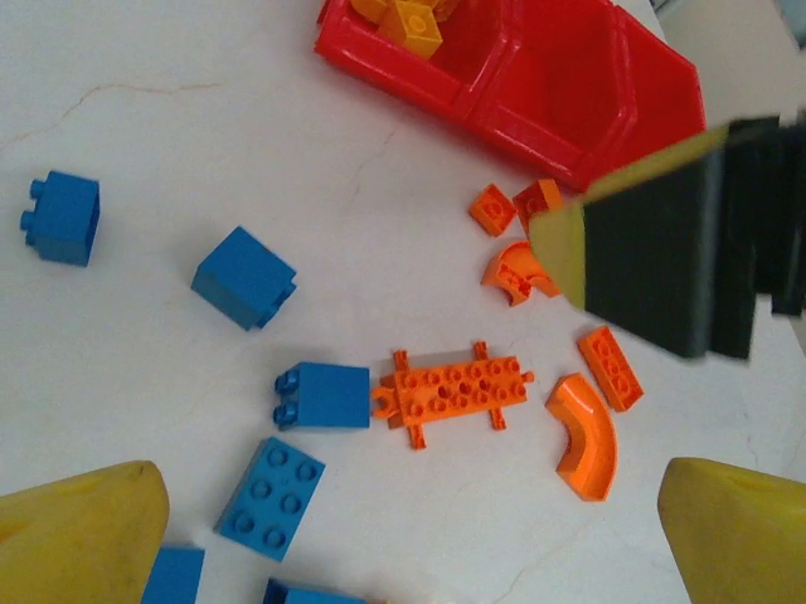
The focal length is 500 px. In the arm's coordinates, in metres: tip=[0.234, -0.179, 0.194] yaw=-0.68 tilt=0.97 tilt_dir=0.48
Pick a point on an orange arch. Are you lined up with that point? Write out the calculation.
Orange arch: pixel (588, 462)
Going straight down, the gripper lands at: (230, 503)
Gap right in the picture ≈ 0.239 m
Gap up in the picture ≈ 0.027 m
Picture right, in the arm's axes = (cos(yaw), sin(yaw)) = (cos(-0.68), sin(-0.68)) = (0.778, -0.629)
Picture up, in the arm's axes = (-sin(yaw), cos(yaw)) = (0.629, 0.778)
Move = gap right * picture right + gap up * picture up = 0.239 * (0.778, -0.629) + 0.027 * (0.629, 0.778) = (0.203, -0.129) m
Target = tip + move = (0.234, -0.179) + (0.203, -0.129) = (0.437, -0.308) m
Distance to move = sqrt(0.203^2 + (-0.129)^2) = 0.241 m
Lined up (within 0.02 m)? 0.241 >= 0.02, so no
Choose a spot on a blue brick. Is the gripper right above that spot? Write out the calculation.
Blue brick: pixel (242, 277)
Going straight down, the gripper lands at: (230, 503)
Gap right in the picture ≈ -0.010 m, after correcting for the viewing angle (in raw pixels, the point is right of the landing spot)
Gap up in the picture ≈ 0.103 m
Picture right, in the arm's axes = (cos(yaw), sin(yaw)) = (cos(-0.68), sin(-0.68)) = (0.778, -0.629)
Picture up, in the arm's axes = (-sin(yaw), cos(yaw)) = (0.629, 0.778)
Move = gap right * picture right + gap up * picture up = -0.010 * (0.778, -0.629) + 0.103 * (0.629, 0.778) = (0.057, 0.086) m
Target = tip + move = (0.234, -0.179) + (0.057, 0.086) = (0.291, -0.093) m
Distance to move = sqrt(0.057^2 + 0.086^2) = 0.103 m
Lined up (within 0.02 m)? 0.103 >= 0.02, so no
